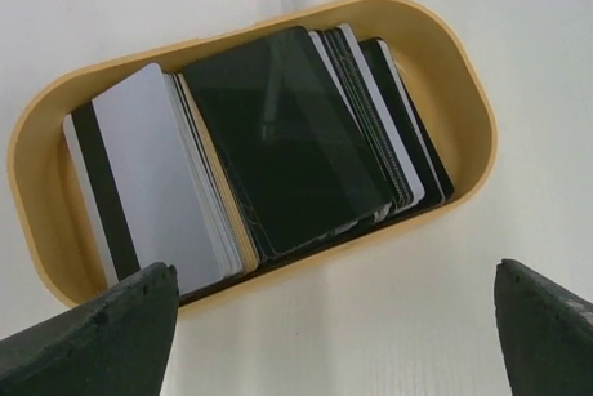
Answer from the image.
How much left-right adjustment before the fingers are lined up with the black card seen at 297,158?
left 1.5 centimetres
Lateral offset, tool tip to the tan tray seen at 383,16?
right 2.2 centimetres
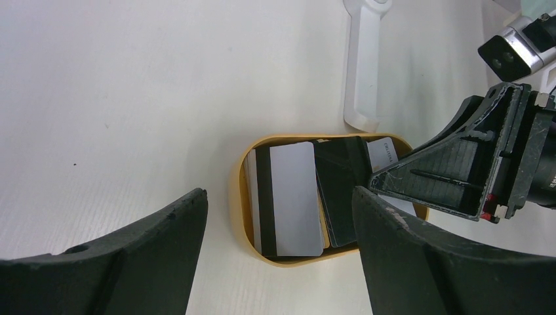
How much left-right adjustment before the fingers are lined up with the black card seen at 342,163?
right 5.5 centimetres
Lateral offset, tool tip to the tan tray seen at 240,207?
left 2.9 centimetres
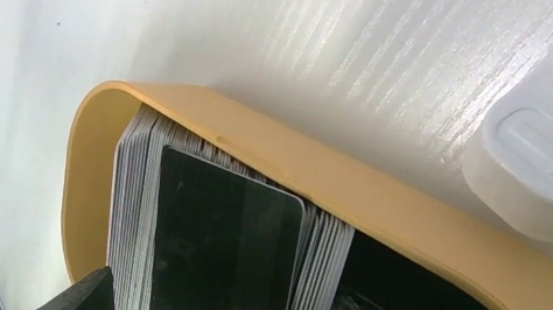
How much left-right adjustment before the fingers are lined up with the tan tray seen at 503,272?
right 5.8 centimetres
